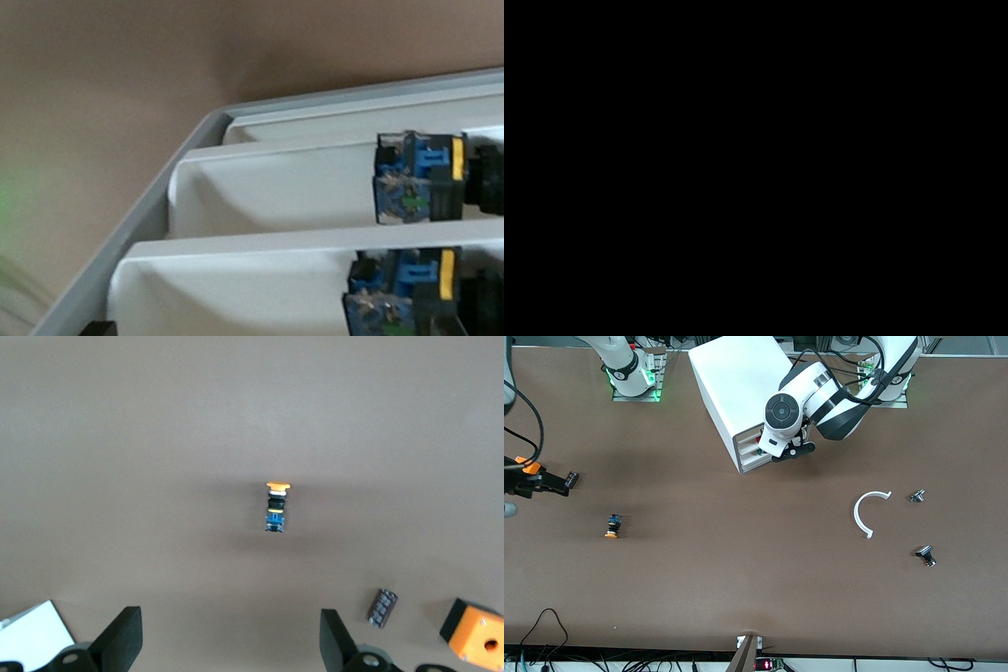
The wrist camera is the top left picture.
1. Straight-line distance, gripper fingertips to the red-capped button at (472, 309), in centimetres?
6.5 centimetres
